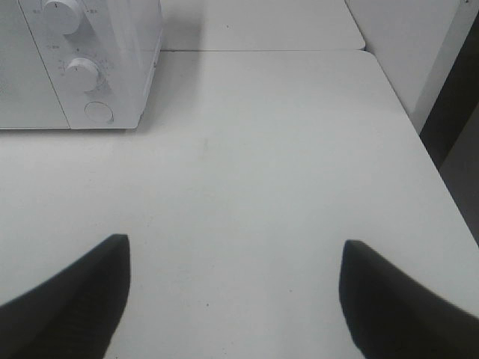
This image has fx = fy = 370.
Query: Is moving up or moving down in the wrist cam view what aims the gripper at the round button at (82, 72)? Use a full sentence.
Result: To point straight at the round button at (82, 72), the robot's hand shifts in its camera picture up.
Query: Relative to the gripper, how far over to the left or right is the round button at (82, 72)? Use a full sentence.
Result: With respect to the gripper tips, the lateral displacement of the round button at (82, 72) is 16.5 centimetres left.
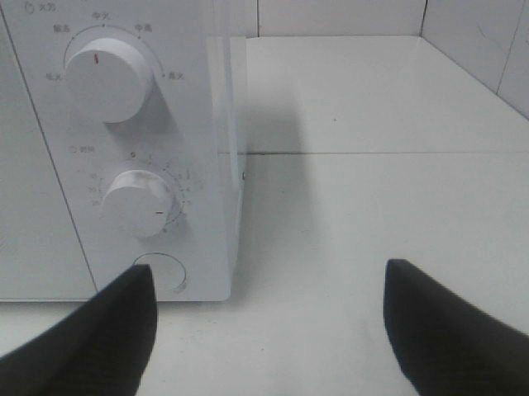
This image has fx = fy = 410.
Query: Is moving up or moving down in the wrist cam view what aims the gripper at the round button at (109, 76)? Use a full sentence.
Result: To point straight at the round button at (109, 76), the robot's hand shifts in its camera picture up.
Query: Relative to the gripper, how far over to the left or right is the round button at (109, 76)? Use a full sentence.
Result: With respect to the gripper tips, the lateral displacement of the round button at (109, 76) is 6.9 centimetres left.
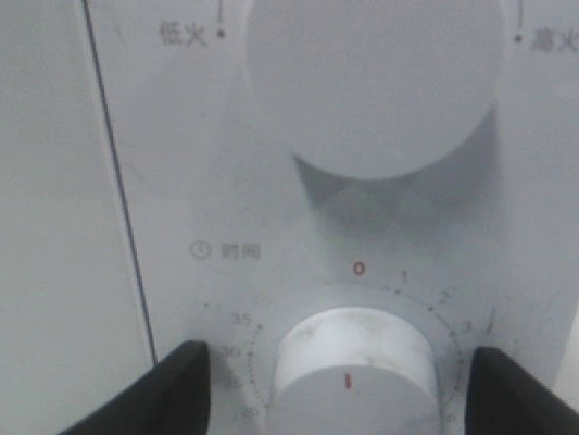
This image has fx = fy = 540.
Query: Is moving up or moving down in the wrist cam view what aims the gripper at the round button at (370, 87)? Use a full sentence.
Result: To point straight at the round button at (370, 87), the robot's hand shifts in its camera picture up.
Query: Relative to the gripper, how far over to the left or right is the round button at (370, 87)? Use a full sentence.
Result: With respect to the gripper tips, the lateral displacement of the round button at (370, 87) is 0.3 centimetres right.
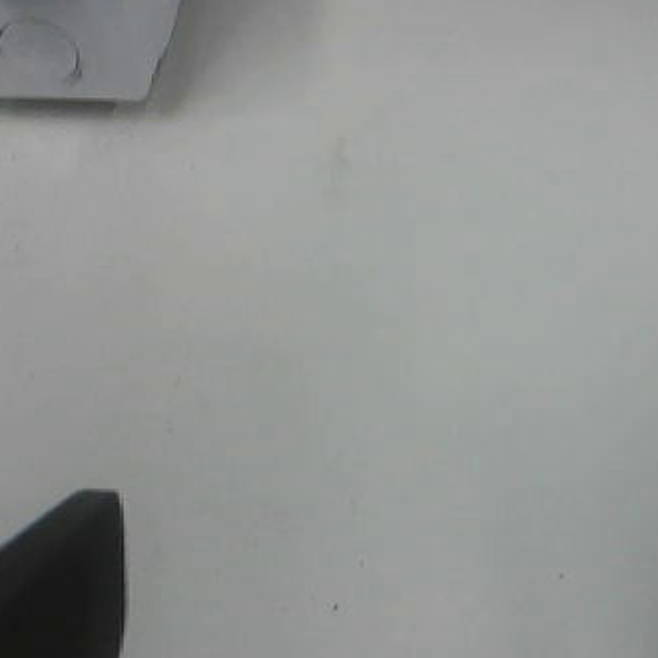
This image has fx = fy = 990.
Query: Is moving up or moving down in the wrist cam view what aims the gripper at the round button at (38, 46)? Use a full sentence.
Result: To point straight at the round button at (38, 46), the robot's hand shifts in its camera picture up.
Query: Relative to the gripper, how far over to the left or right is the round button at (38, 46)? Use a full sentence.
Result: With respect to the gripper tips, the lateral displacement of the round button at (38, 46) is 15.5 centimetres left.
